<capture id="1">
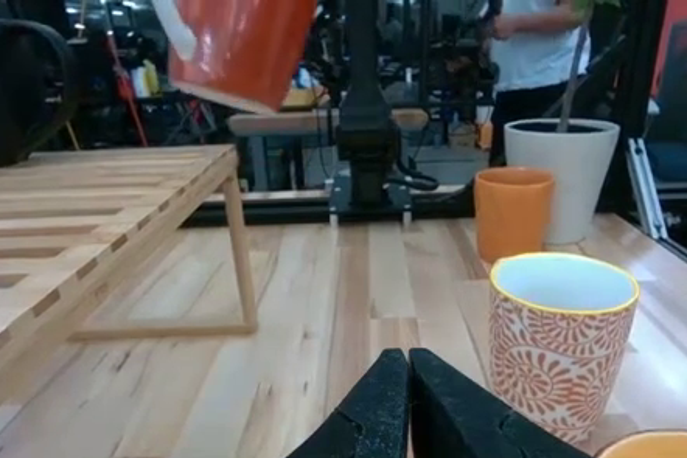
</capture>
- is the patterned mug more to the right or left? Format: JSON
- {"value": "right"}
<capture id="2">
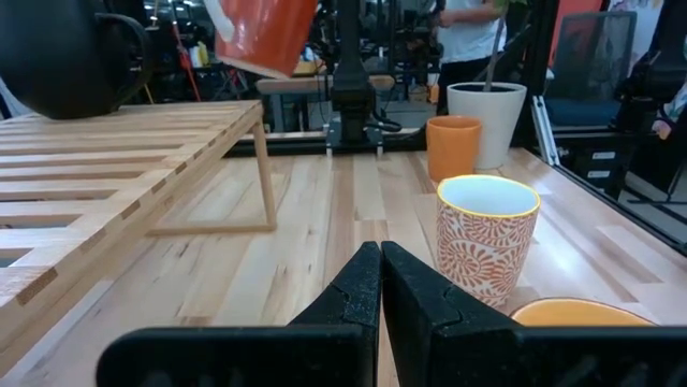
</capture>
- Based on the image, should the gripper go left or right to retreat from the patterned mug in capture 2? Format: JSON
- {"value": "left"}
